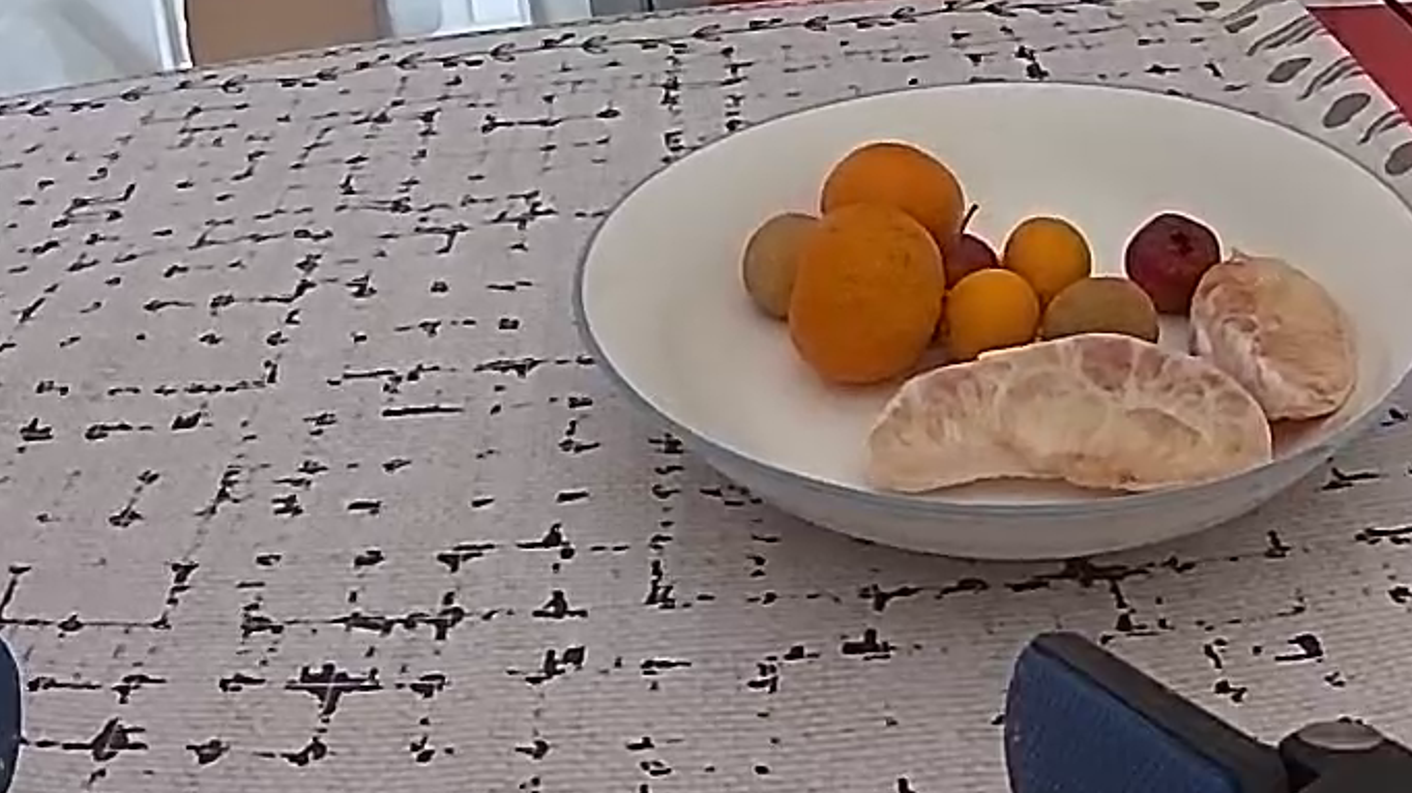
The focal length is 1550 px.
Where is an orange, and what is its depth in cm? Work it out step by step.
Location: (901, 179)
Opposite edges: (833, 170), (966, 204)
Size in the image = sqrt((966 - 833)^2 + (204 - 170)^2) = 137 px
Physical size ≈ 3.6 cm
Depth = focal length * physical size / size in the image = 1550 * 3.6 / 137 = 40.7 cm
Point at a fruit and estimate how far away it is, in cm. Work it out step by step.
Location: (868, 290)
Opposite edges: (844, 385), (893, 207)
Size in the image = sqrt((893 - 844)^2 + (385 - 207)^2) = 185 px
Physical size ≈ 4.3 cm
Depth = focal length * physical size / size in the image = 1550 * 4.3 / 185 = 36.0 cm
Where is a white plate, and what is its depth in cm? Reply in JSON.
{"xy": [707, 365], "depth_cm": 37.0}
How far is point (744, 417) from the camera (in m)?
0.356
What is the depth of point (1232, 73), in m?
0.499
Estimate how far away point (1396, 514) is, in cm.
29.2
